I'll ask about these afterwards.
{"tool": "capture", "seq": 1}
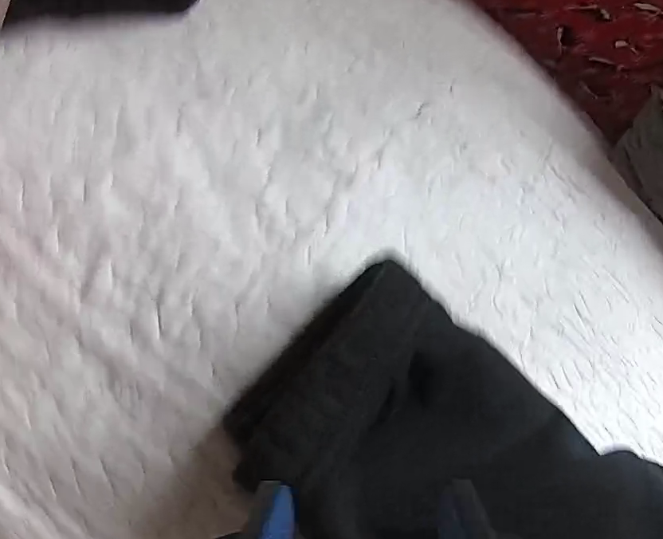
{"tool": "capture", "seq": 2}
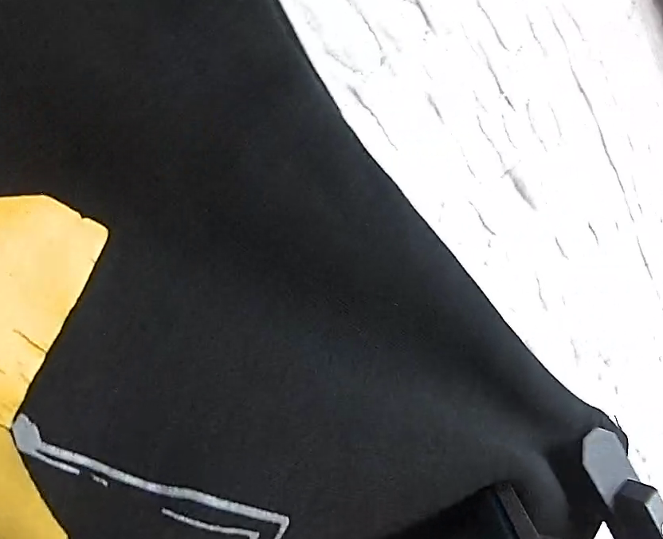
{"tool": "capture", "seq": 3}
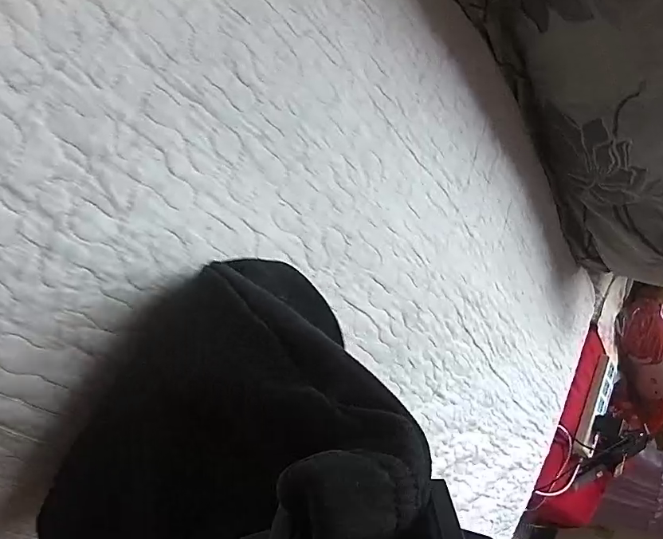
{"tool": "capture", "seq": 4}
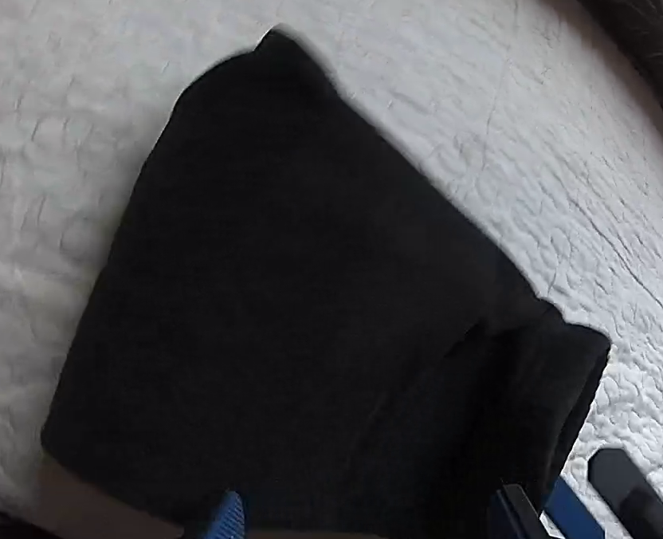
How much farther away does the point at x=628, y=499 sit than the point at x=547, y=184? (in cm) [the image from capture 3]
approximately 111.8 cm

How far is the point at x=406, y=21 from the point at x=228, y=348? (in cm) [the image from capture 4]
approximately 21.7 cm

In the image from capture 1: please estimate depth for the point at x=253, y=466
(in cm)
approximately 17.1 cm

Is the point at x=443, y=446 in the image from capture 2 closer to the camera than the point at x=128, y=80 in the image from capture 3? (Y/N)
Y

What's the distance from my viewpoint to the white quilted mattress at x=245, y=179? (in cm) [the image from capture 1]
approximately 23.2 cm

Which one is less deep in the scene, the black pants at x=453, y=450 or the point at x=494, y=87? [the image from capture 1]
the black pants at x=453, y=450

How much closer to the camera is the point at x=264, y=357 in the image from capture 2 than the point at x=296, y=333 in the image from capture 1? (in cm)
11.1 cm

